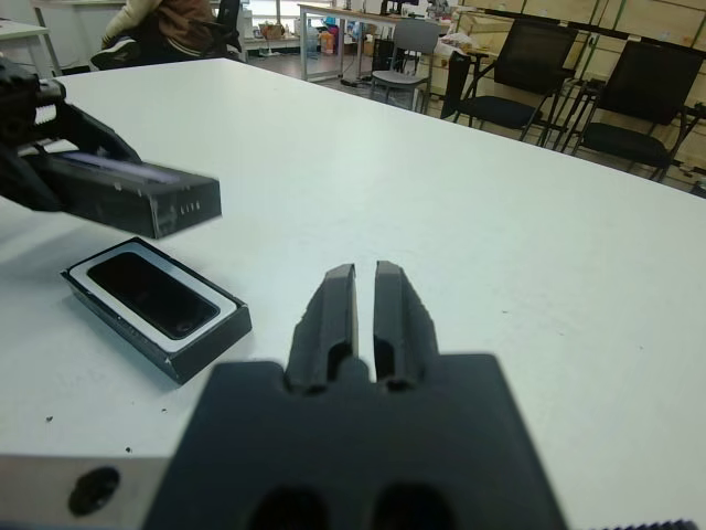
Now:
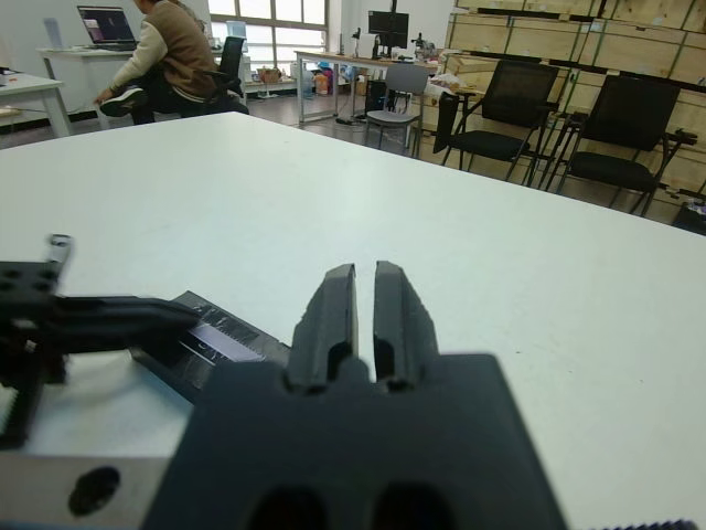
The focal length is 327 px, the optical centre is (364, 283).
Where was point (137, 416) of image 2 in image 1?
[70, 363]
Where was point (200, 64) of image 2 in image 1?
[196, 14]
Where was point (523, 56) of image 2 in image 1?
[540, 17]
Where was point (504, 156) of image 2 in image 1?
[515, 124]
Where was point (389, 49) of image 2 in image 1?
[400, 5]
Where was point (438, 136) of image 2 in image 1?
[446, 101]
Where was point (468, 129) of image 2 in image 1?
[478, 94]
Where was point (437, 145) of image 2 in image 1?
[445, 110]
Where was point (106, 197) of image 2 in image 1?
hidden
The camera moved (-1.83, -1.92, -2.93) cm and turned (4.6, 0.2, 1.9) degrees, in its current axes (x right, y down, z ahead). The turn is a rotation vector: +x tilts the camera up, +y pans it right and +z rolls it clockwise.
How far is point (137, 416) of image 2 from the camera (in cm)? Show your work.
Match in image 1: (70, 363)
Lens distortion: small
Corrected for the turn = (70, 363) rotated by (-4.6, -0.2, -1.9) degrees = (64, 402)
Disparity in x = 64 - 137 = -73 px
Pixels from centre = 64 - 364 = -300 px
Depth = (focal length · move right - pixels from centre · move ahead) / disparity = (327 · (-1.83) - (-300) · (-2.93)) / (-73) = (-598.41 - 879) / (-73) = -1477.41 / (-73) = 20.2 cm
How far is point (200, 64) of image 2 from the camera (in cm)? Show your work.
Match in image 1: (196, 14)
Lens distortion: small
Corrected for the turn = (196, 14) rotated by (-4.6, -0.2, -1.9) degrees = (197, 60)
Disparity in y = 60 - 64 = -4 px, too small to triangulate
Estimated depth ≈ 200.3 cm
